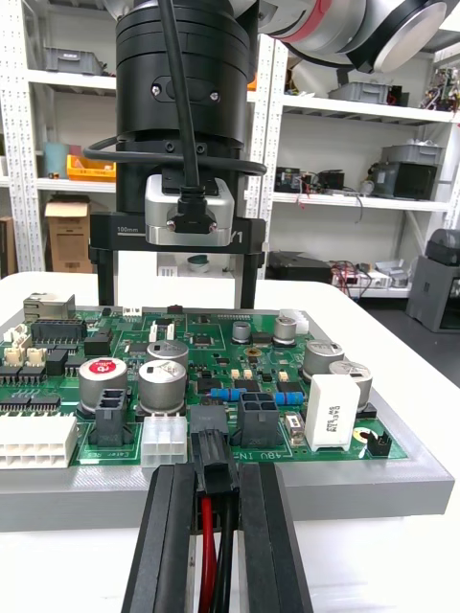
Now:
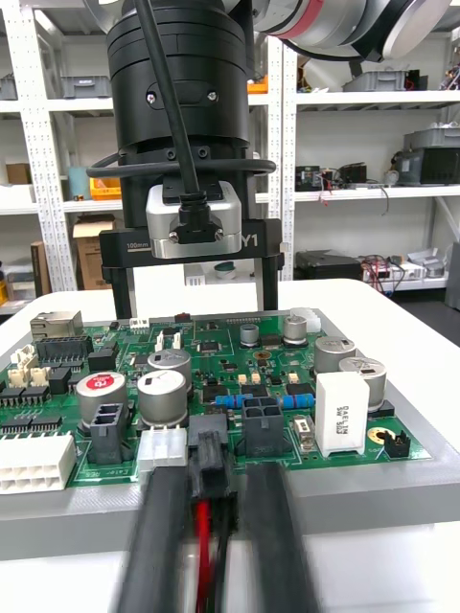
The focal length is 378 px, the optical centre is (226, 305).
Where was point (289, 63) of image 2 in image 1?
[279, 64]
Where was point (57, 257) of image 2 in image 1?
[27, 234]
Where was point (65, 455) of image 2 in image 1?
[70, 435]
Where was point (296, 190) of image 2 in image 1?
[275, 190]
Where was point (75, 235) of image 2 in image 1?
[47, 213]
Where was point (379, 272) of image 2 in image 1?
[347, 278]
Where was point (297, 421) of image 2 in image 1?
[288, 417]
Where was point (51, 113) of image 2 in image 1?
[30, 84]
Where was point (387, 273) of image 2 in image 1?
[355, 279]
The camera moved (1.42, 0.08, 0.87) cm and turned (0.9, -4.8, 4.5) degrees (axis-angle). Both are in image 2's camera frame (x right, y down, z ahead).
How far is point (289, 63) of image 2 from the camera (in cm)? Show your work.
Same point in image 1: (279, 64)
Lens distortion: small
Corrected for the turn = (279, 64) rotated by (-0.9, 4.8, -4.5) degrees = (292, 65)
Disparity in x = 292 - 289 = 3 px, too small to triangulate
Estimated depth ≈ 197.7 cm
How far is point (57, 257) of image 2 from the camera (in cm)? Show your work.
Same point in image 1: (27, 234)
Lens distortion: small
Corrected for the turn = (27, 234) rotated by (-0.9, 4.8, -4.5) degrees = (62, 257)
Disparity in x = 62 - 57 = 5 px, too small to triangulate
Estimated depth ≈ 241.1 cm
